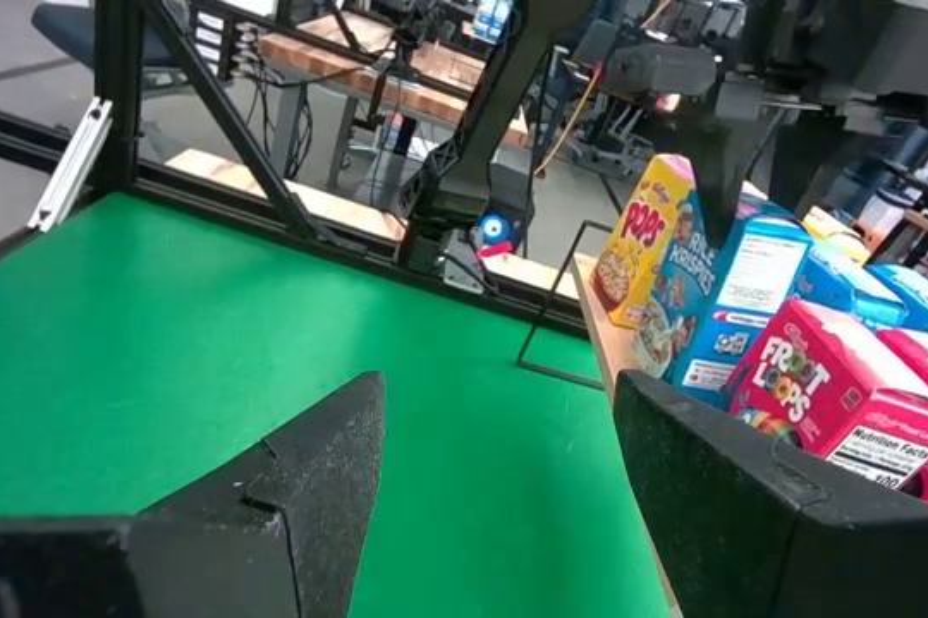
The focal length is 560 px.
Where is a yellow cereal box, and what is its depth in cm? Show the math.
Position in the image: (622, 280)
Edges: (609, 316), (668, 155)
Apparent size = sqrt((668 - 609)^2 + (316 - 155)^2) = 171 px
Real size ≈ 13.2 cm
Depth = focal length * real size / apparent size = 560 * 13.2 / 171 = 43.2 cm
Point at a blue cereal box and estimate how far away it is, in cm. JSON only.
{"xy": [722, 290], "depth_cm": 30.5}
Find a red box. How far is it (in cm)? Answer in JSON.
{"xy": [820, 387], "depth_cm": 22.6}
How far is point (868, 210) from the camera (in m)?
4.00
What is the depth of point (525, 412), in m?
0.56
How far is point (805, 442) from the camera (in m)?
0.23
